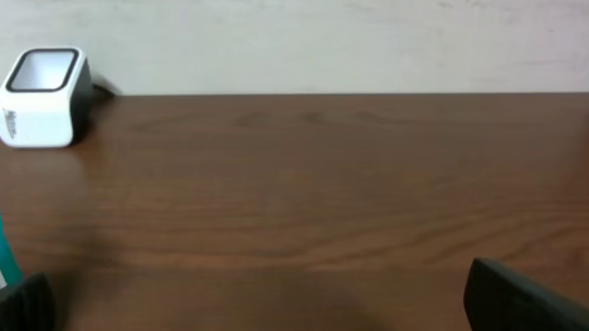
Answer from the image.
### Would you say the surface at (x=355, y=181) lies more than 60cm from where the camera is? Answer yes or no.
no

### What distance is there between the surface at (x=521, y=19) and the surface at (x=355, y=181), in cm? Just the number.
35.7

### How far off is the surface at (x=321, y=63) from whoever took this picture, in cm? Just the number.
58.1

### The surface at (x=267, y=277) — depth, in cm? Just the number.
30.9

